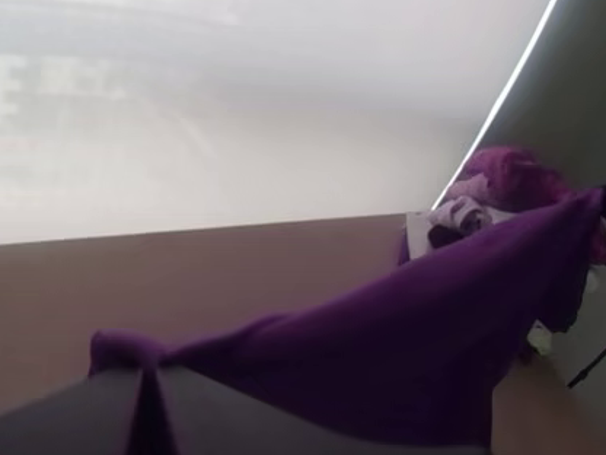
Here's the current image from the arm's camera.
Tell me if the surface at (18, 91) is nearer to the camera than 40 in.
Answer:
Yes.
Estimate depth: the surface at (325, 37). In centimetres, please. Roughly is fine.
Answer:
It's 79 cm away.
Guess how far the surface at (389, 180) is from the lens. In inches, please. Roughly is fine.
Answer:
45 in, roughly.
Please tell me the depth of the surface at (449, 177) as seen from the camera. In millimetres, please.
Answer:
Roughly 1290 mm.
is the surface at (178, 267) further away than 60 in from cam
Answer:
No.
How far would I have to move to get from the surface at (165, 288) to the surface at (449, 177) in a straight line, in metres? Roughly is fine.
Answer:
Best guess: 0.95 m.
